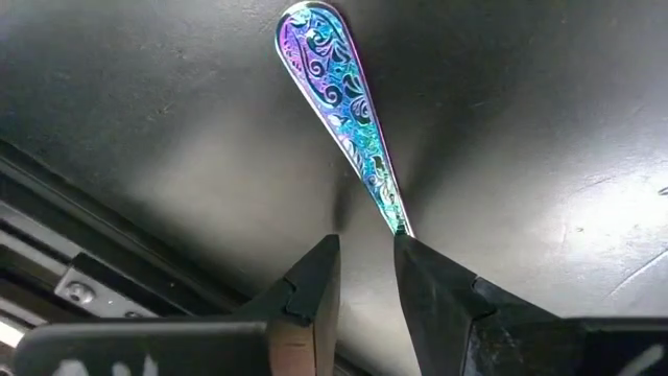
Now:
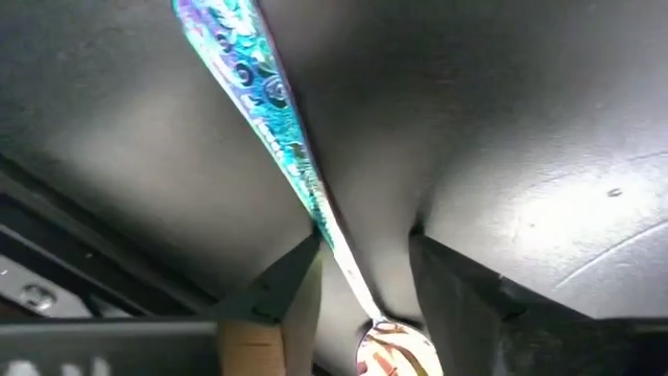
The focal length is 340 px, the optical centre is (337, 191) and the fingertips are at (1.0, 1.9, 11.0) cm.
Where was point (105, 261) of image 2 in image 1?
[186, 289]
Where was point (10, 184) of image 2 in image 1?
[107, 226]
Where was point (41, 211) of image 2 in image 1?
[130, 248]
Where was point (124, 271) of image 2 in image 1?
[201, 297]
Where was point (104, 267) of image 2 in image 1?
[187, 295]
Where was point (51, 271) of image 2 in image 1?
[147, 299]
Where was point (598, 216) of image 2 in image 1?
[650, 215]
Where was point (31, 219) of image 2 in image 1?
[125, 255]
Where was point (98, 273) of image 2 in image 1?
[183, 300]
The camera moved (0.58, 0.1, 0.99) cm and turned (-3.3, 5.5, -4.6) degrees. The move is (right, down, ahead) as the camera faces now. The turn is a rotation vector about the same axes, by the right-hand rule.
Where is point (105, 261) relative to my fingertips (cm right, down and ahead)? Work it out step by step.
Same point in image 1: (186, 289)
Lens distortion: small
Corrected for the turn = (186, 289) rotated by (3.3, -5.5, 4.6) degrees = (141, 258)
Disparity in x = 141 − 105 = 36 px
Pixels from centre = 141 − 337 = -196 px
Depth = (focal length × move right − pixels from centre × move ahead) / disparity = (340 × 0.58 − (-196) × 0.99) / 36 = (197.2 − (-194.04)) / 36 = 391.24 / 36 = 10.9 cm
Right of the camera = (x − centre x) × depth / focal length = (105 − 337) × 10.9 / 340 = -7.4 cm
Down from the camera = (y − centre y) × depth / focal length = (261 − 191) × 10.9 / 340 = 2.2 cm
Offset = (right, down, depth) − fingertips = (-7.4, 2.2, 10.9) − (1.0, 1.9, 11.0) = (-8.4, 0.3, -0.1) cm
Would closing now pinch that exact spot? no
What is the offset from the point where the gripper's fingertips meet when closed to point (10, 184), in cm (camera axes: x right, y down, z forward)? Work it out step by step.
Same point in image 1: (107, 226)
Lens distortion: small
Corrected for the turn = (107, 226) rotated by (3.3, -5.5, 4.6) degrees = (55, 187)
Disparity in x = 55 − 10 = 45 px
Pixels from centre = 55 − 337 = -282 px
Depth = (focal length × move right − pixels from centre × move ahead) / disparity = (340 × 0.58 − (-282) × 0.99) / 45 = (197.2 − (-279.18)) / 45 = 476.38 / 45 = 10.6 cm
Right of the camera = (x − centre x) × depth / focal length = (10 − 337) × 10.6 / 340 = -10.2 cm
Down from the camera = (y − centre y) × depth / focal length = (184 − 191) × 10.6 / 340 = -0.2 cm
Offset = (right, down, depth) − fingertips = (-10.2, -0.2, 10.6) − (1.0, 1.9, 11.0) = (-11.2, -2.1, -0.4) cm
Would closing now pinch that exact spot? no
